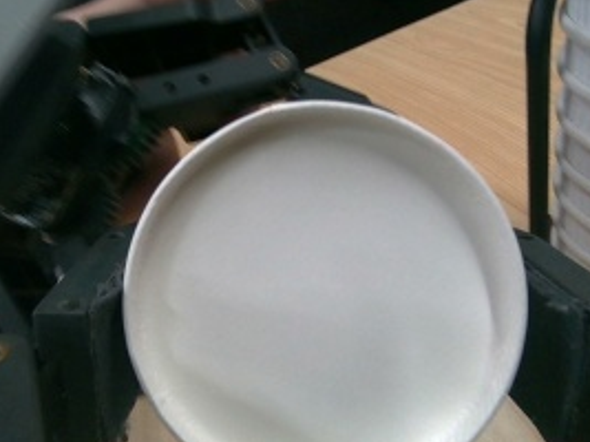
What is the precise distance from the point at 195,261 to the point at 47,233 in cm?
8.0

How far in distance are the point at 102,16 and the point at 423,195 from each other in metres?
0.11

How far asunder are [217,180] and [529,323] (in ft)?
0.18

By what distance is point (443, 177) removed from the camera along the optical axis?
0.238 ft

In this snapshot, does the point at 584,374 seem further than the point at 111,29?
No

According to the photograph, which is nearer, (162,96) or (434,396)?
(434,396)

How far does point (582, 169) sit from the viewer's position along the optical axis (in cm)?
14.8

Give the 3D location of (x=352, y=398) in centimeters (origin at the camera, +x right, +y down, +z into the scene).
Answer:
(0.8, 2.6, 7.0)

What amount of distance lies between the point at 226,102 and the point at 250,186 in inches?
2.96

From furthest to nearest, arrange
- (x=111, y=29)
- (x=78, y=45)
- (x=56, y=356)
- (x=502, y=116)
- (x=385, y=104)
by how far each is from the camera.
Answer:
(x=385, y=104) → (x=502, y=116) → (x=111, y=29) → (x=78, y=45) → (x=56, y=356)

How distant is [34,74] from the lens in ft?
0.31

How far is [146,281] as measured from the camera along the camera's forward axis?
0.230ft

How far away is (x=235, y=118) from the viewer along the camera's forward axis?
0.15 m

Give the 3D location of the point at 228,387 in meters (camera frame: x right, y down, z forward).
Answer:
(-0.010, 0.024, 0.069)

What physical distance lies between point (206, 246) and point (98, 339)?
20mm

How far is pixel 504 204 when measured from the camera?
0.26 meters

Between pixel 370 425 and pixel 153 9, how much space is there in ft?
0.40

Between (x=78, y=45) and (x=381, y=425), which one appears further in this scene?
(x=78, y=45)

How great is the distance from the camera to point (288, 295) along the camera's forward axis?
0.07 metres

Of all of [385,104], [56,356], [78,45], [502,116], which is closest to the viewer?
[56,356]

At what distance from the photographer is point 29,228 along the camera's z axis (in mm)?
136

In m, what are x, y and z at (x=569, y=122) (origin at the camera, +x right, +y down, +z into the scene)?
(0.081, -0.029, 0.146)

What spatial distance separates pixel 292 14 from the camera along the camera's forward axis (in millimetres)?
1188
